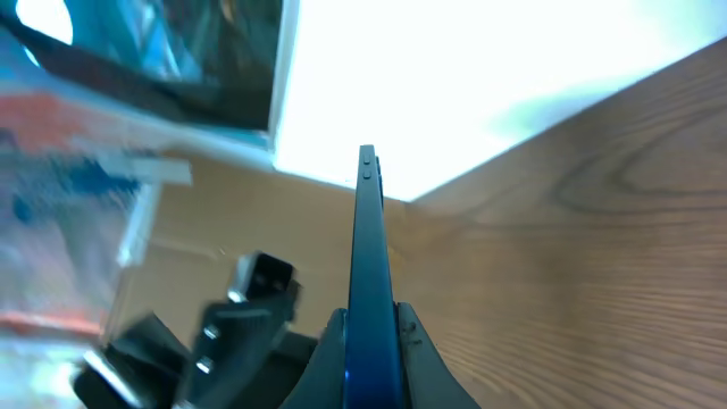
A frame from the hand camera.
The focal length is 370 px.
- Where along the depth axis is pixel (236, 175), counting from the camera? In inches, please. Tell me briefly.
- Looking through the camera, pixel (236, 175) is about 33.5 inches away.
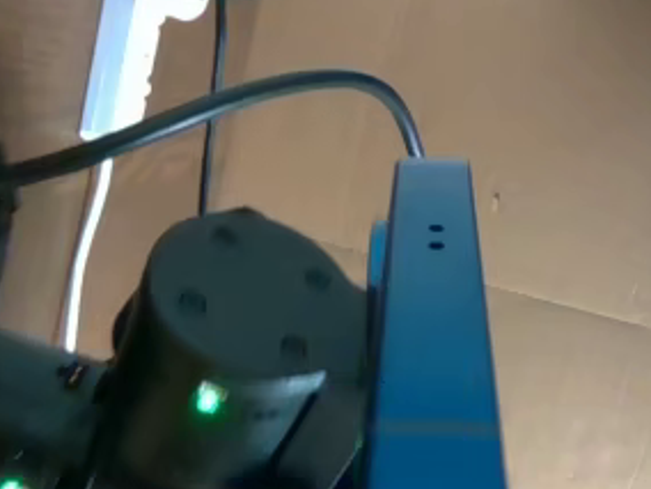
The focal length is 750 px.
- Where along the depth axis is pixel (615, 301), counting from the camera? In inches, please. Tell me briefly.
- Looking through the camera, pixel (615, 301) is about 38.2 inches away.
